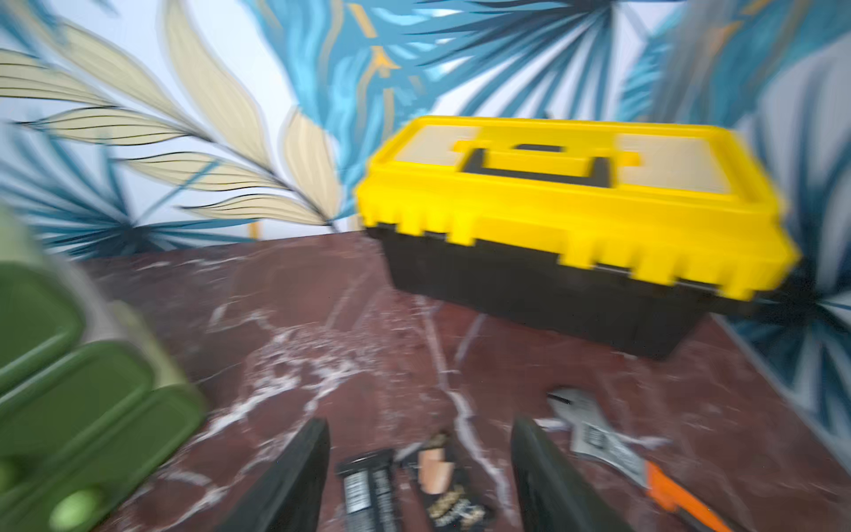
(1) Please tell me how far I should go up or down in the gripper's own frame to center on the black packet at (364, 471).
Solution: 18.6 cm down.
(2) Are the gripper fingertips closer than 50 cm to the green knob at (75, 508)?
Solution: Yes.
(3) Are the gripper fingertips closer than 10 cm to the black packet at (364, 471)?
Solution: No.
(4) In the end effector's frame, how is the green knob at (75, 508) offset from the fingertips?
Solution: 29.4 cm left, 20.2 cm down and 7.6 cm forward.
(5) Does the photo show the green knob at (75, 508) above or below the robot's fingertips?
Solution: Below.
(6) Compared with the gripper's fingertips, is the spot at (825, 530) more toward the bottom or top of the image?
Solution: Bottom.
